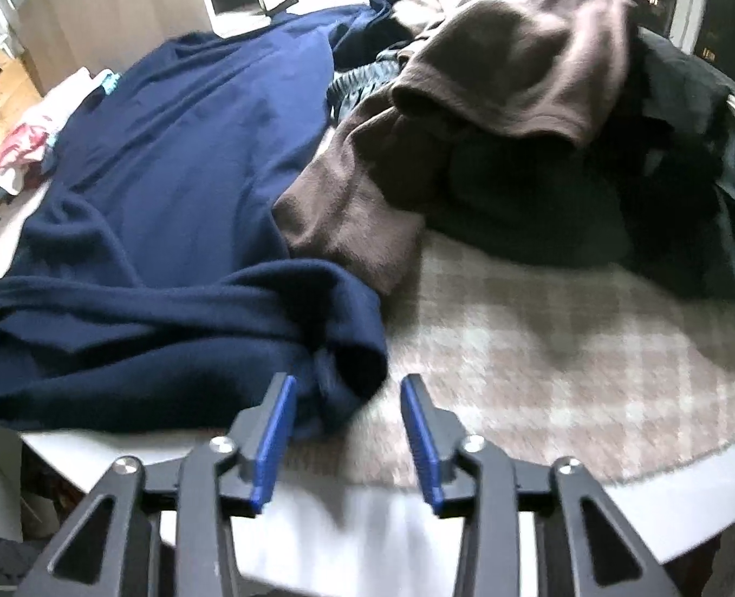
Give me the range from the camera to the spot at (496,286). No need to be exact. Reply in plain English.
18 centimetres.
nearer the camera? the spot at (582,119) or the spot at (449,118)
Reply in plain English.
The spot at (582,119) is in front.
Along the viewing direction, how far away is the spot at (422,535)? No need to be exact. Reply in plain English.
13 centimetres from the camera.
Of the spot at (414,69) and the spot at (490,148), which lies nearer to the camera? Reply in plain English.
The spot at (414,69) is nearer.
What's the distance to the spot at (568,146) from the camera position? No need to be exact. Reply in plain English.
The spot at (568,146) sits about 13 centimetres away.
How far is the spot at (496,286) from the spot at (414,69)? No need to be exact. Reply in plain English.
Just about 12 centimetres.
